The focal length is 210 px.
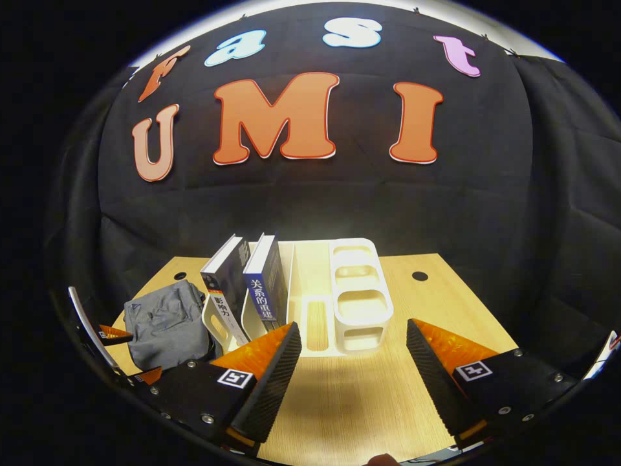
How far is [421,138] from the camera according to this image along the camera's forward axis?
18.46 inches

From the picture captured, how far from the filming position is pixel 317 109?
449 millimetres

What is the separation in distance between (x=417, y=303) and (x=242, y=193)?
2.041 ft

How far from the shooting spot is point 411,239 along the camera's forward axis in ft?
2.157

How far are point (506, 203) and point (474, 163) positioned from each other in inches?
10.04

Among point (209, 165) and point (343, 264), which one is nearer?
point (343, 264)

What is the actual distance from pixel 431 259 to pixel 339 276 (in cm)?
46.3

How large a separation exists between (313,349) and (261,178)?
0.515 metres

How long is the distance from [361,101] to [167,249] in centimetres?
95.9

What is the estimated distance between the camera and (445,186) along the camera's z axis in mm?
538

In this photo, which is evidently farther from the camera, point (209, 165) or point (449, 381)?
point (209, 165)

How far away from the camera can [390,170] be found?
532 millimetres

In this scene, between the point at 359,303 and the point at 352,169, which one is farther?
the point at 352,169

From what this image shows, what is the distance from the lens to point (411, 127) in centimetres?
45.5

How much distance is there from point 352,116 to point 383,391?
0.713 m

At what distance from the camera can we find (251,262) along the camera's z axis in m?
0.319

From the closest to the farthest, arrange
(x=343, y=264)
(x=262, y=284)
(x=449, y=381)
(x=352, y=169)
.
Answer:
(x=449, y=381) < (x=262, y=284) < (x=343, y=264) < (x=352, y=169)

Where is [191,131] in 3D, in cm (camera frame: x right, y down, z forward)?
(-38.6, -35.1, 49.0)

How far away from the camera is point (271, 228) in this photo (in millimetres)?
662

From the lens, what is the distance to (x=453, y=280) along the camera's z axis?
539 mm

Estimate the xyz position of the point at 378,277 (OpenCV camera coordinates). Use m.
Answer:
(0.127, 0.097, 0.366)

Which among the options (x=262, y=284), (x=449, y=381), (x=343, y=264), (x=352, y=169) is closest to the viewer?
(x=449, y=381)

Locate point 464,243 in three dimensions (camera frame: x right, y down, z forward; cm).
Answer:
(57.5, 4.3, 62.2)
